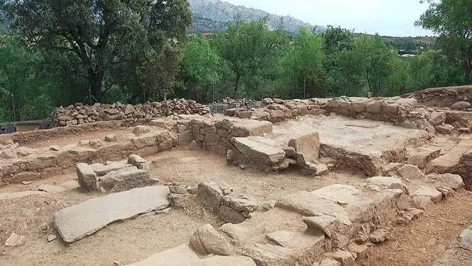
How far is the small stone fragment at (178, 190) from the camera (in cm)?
566.8
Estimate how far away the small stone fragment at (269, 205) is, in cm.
485.2
